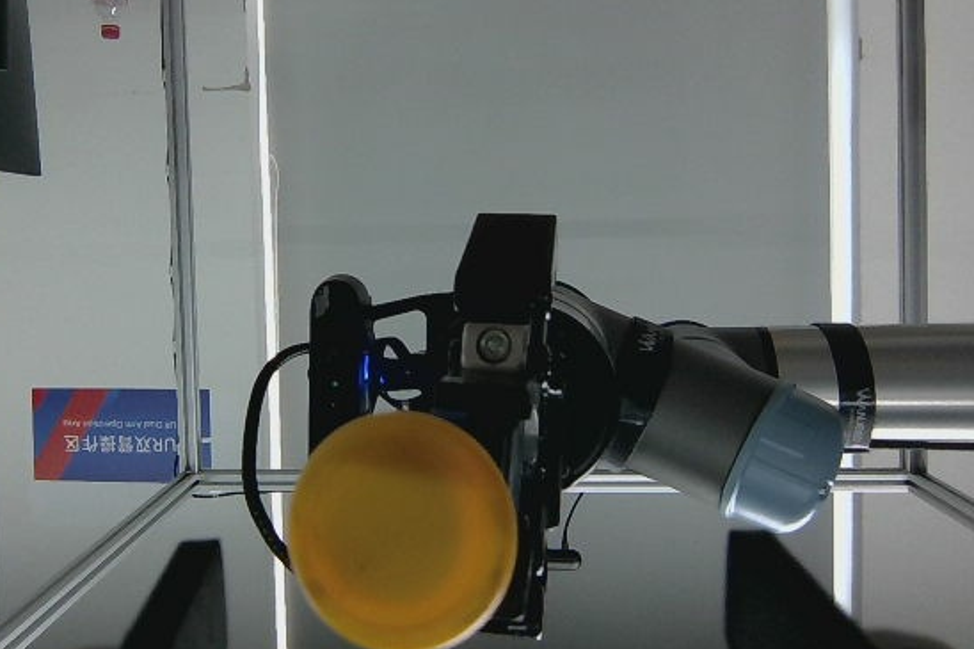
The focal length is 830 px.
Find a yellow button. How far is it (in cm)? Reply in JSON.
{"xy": [402, 514], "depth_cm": 16.0}
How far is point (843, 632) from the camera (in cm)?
11.0
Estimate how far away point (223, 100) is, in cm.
257.5
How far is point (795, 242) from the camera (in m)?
2.445
